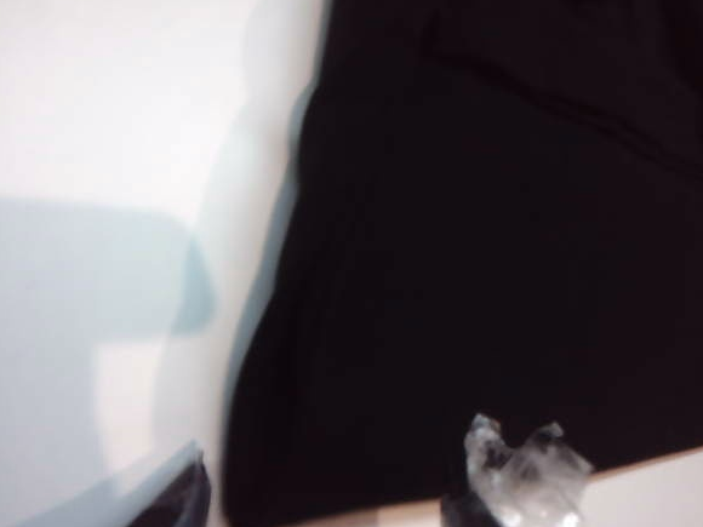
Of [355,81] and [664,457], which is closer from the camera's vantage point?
[355,81]

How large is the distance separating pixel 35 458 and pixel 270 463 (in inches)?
1.82

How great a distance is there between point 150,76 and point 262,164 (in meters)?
0.03

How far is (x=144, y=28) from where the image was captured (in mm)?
113

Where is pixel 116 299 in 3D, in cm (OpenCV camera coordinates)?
(-4.2, 0.7, 10.1)

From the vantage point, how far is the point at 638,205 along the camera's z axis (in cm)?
25.2

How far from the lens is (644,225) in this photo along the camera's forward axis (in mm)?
252

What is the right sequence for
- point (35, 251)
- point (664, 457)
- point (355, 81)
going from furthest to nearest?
point (664, 457), point (355, 81), point (35, 251)

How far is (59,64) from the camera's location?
10.1cm

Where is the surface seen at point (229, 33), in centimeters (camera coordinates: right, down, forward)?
(-2.7, -5.2, 12.5)

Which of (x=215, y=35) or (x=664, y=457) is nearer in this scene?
(x=215, y=35)

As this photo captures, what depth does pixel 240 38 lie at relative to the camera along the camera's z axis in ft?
0.42

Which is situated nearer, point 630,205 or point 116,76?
point 116,76

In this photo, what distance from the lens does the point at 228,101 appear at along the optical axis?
0.12 metres

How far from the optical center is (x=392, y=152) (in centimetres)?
16.6

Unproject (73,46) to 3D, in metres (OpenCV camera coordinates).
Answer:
(-0.051, -0.040, 0.103)

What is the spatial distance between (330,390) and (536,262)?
103mm

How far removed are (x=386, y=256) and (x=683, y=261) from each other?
19.0 cm

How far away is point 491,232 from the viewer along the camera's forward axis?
18.8 cm

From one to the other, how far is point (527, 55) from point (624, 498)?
0.574 ft

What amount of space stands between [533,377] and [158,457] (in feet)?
0.43

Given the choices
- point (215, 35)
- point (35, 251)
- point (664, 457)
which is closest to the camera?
point (35, 251)

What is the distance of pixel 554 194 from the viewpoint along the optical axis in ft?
0.71
